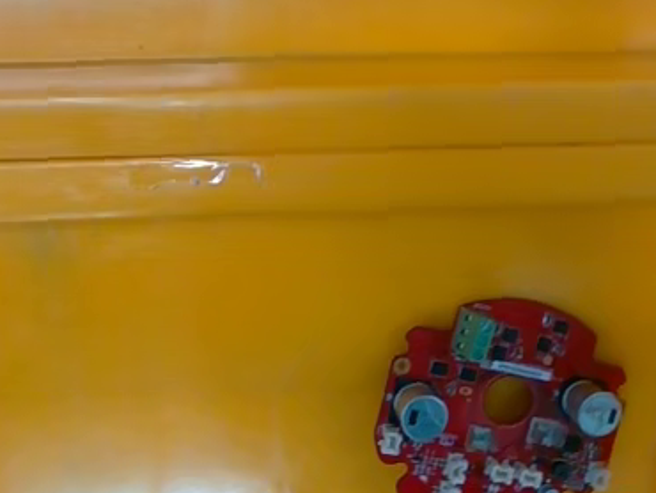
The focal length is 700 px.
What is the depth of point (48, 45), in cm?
21.4
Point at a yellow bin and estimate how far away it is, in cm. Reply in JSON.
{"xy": [257, 130], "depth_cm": 16.3}
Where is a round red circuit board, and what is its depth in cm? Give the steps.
Location: (465, 446)
Endpoints: (383, 395), (611, 440)
Apparent size = sqrt((611 - 383)**2 + (440 - 395)**2) = 232 px
Physical size ~ 8.9 cm
Distance from the camera = focal length * physical size / apparent size = 700 * 8.9 / 232 = 26.9 cm
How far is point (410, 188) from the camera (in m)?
0.17
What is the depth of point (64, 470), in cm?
25.9
